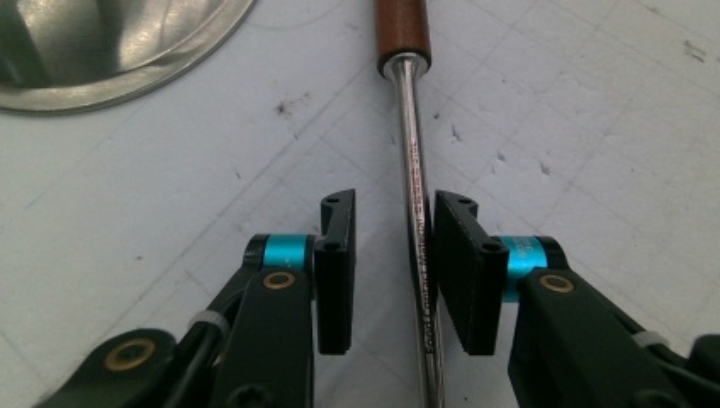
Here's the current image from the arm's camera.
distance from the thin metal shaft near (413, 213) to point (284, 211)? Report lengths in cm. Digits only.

4.5

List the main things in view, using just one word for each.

Gripper, tool, dish, surface

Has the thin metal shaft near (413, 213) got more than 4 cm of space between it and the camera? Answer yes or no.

yes

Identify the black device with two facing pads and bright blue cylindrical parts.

It is a robotic gripper.

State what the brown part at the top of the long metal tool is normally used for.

It is normally used for holding the tool by hand.

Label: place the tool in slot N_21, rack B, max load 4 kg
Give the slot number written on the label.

Slot N_21

